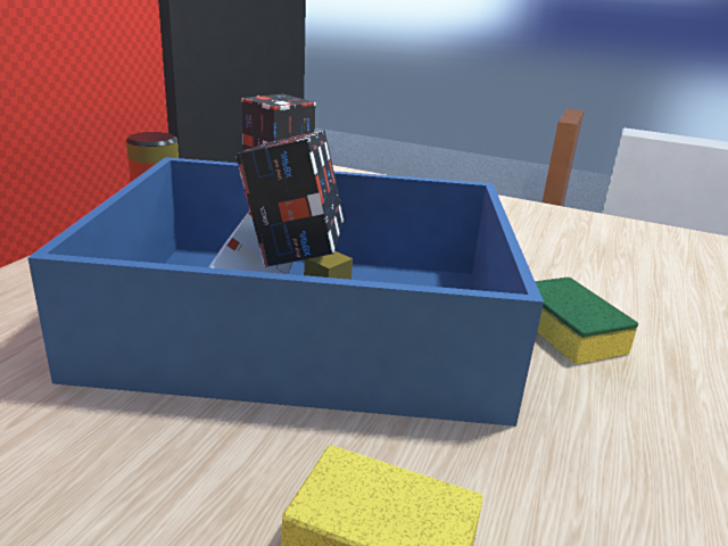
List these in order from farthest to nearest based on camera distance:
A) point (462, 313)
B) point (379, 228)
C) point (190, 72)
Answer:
1. point (190, 72)
2. point (379, 228)
3. point (462, 313)

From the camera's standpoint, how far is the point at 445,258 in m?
0.77

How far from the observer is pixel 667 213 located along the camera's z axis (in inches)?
89.31

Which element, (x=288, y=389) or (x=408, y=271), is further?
(x=408, y=271)

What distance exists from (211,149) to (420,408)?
57.28 inches

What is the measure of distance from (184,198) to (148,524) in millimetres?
446

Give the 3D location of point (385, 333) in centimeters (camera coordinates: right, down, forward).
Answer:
(1.7, 4.8, 48.2)

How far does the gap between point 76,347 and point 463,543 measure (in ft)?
1.14

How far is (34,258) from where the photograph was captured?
47.3 cm

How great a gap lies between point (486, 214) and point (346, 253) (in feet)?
0.60

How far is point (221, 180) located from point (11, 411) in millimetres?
354

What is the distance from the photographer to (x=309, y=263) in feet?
2.26

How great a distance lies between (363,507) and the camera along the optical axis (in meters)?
0.37

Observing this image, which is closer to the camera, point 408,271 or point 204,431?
point 204,431

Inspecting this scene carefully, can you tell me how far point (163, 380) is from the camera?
51.6 centimetres

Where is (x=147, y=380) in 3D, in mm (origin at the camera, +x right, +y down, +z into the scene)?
(-184, 91, 517)

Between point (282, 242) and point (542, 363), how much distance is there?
284 millimetres

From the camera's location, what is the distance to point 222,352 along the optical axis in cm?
50.0

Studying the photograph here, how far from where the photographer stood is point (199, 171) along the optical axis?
2.419 ft

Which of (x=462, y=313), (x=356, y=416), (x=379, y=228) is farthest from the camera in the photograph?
(x=379, y=228)

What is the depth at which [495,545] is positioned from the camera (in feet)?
1.32

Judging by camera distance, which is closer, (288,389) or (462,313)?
(462,313)

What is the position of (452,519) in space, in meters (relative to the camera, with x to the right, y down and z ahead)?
(0.054, 0.150, 0.369)
